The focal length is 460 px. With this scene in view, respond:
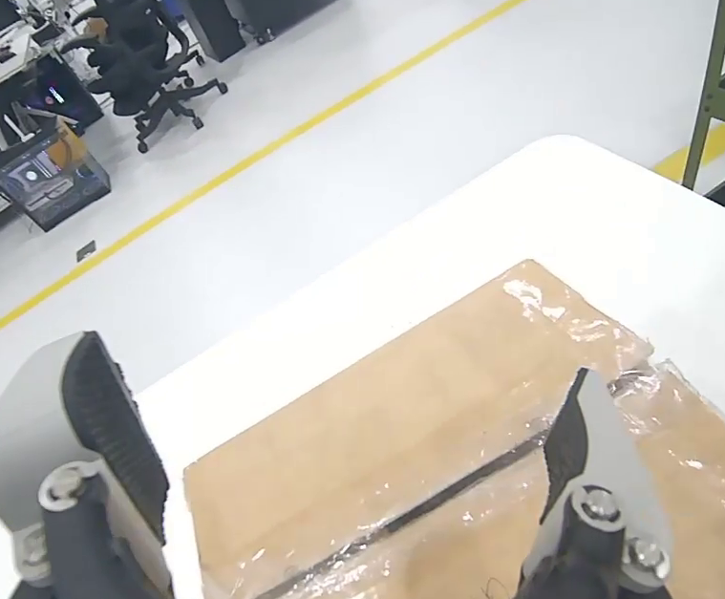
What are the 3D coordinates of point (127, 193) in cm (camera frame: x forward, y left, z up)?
(260.4, 133.9, 60.7)

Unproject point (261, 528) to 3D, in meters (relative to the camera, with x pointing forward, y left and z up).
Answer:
(0.284, 0.066, -0.150)

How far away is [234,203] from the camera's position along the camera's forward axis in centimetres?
214.9

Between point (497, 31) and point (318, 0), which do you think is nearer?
point (497, 31)

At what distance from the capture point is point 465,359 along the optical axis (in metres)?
0.323

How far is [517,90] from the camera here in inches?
79.24

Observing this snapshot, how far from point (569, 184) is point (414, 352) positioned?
43.7cm

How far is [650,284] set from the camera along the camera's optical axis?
1.670 feet

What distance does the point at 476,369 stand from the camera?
314 mm

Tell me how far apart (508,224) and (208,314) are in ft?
4.300

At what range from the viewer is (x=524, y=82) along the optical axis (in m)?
2.031

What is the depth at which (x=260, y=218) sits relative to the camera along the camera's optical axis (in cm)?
200.0

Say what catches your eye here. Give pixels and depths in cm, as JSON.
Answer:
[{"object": "box", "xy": [414, 387], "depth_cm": 32.0}]

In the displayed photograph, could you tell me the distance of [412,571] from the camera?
0.787 feet

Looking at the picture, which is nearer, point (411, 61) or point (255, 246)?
point (255, 246)

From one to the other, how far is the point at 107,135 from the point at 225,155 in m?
1.456

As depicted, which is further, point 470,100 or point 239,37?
point 239,37

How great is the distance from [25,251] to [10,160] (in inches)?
19.80
